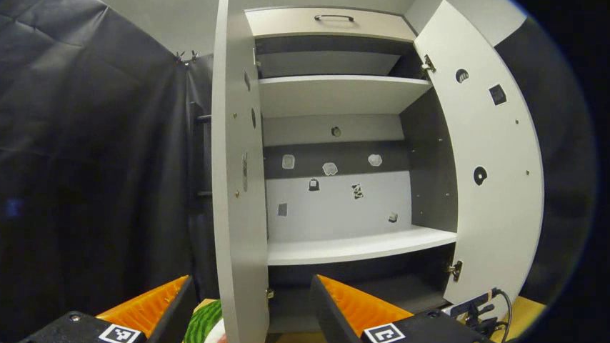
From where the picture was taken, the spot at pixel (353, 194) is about 30.9 inches away.
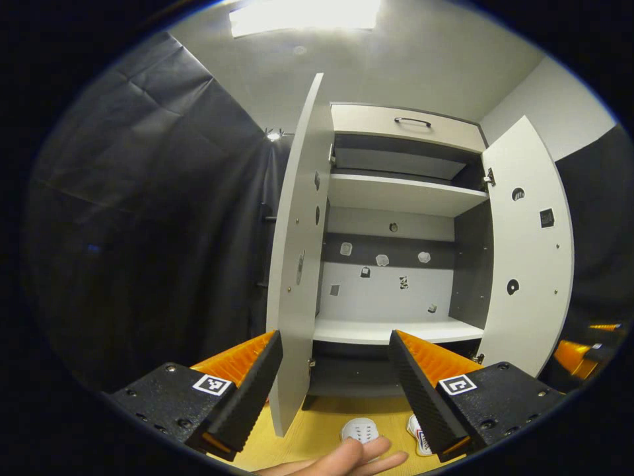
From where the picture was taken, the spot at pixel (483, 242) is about 19.6 inches away.
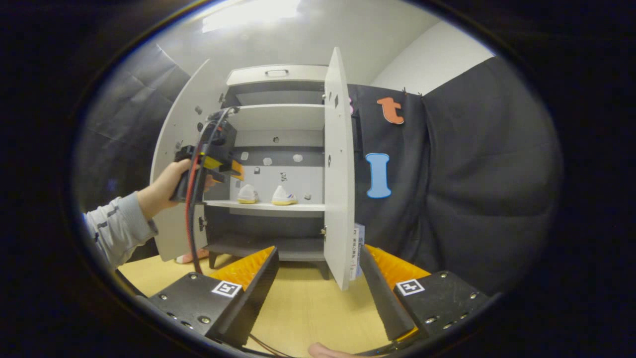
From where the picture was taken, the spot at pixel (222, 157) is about 11.8 inches away.
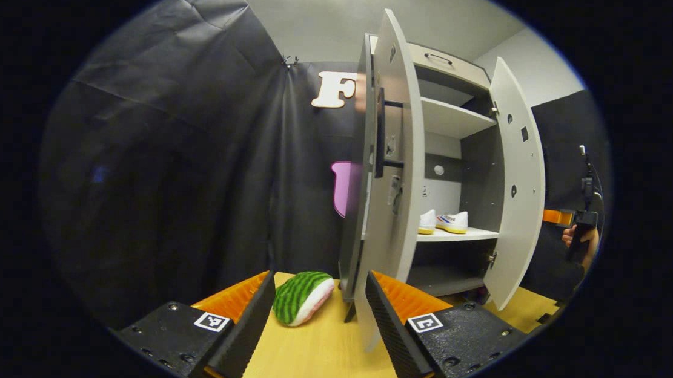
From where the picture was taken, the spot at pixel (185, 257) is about 16.5 inches away.
